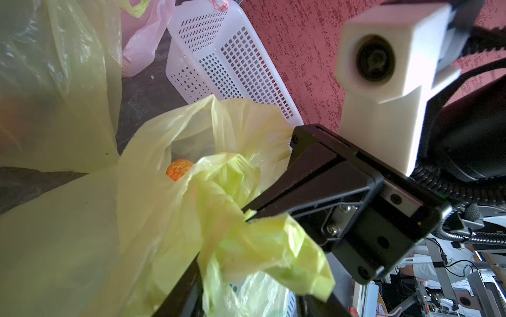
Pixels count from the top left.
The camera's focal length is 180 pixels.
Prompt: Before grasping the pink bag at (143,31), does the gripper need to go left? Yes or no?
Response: Yes

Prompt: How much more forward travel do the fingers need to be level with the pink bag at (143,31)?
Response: That'd be 194 mm.

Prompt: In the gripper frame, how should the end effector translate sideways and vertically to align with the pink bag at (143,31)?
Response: Move 131 mm left and 118 mm up.

